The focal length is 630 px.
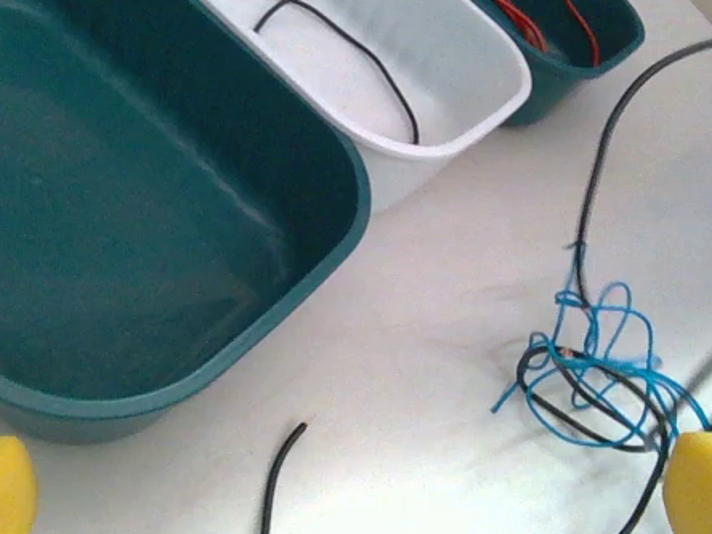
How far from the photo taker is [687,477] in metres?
0.091

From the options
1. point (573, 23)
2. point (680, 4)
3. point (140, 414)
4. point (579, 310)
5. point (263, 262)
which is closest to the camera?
point (140, 414)

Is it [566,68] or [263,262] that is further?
[566,68]

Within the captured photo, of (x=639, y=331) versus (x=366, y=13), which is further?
(x=366, y=13)

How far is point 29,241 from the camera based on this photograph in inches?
9.59

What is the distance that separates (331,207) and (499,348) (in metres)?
0.119

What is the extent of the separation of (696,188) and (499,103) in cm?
23.2

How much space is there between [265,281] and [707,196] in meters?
0.378

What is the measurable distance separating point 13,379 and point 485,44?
11.61 inches

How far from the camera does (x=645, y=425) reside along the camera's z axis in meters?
0.331

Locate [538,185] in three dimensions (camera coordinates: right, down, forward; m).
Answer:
(0.116, -0.053, 0.404)

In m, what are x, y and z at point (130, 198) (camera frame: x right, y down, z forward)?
(-0.099, -0.030, 0.272)

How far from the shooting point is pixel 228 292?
268 mm

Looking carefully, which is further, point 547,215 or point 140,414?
point 547,215

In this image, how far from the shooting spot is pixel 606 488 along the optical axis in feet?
0.989

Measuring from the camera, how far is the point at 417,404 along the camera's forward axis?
0.283m

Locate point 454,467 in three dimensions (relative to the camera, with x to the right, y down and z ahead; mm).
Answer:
(42, 85, 274)

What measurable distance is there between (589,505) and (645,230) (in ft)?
0.686

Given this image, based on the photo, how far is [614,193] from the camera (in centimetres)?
43.6

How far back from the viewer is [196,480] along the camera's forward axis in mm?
228

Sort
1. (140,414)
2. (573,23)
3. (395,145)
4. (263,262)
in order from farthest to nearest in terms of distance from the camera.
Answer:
(573,23)
(263,262)
(395,145)
(140,414)

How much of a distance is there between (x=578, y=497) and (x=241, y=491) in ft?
0.510

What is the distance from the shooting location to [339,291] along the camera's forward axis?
296 mm
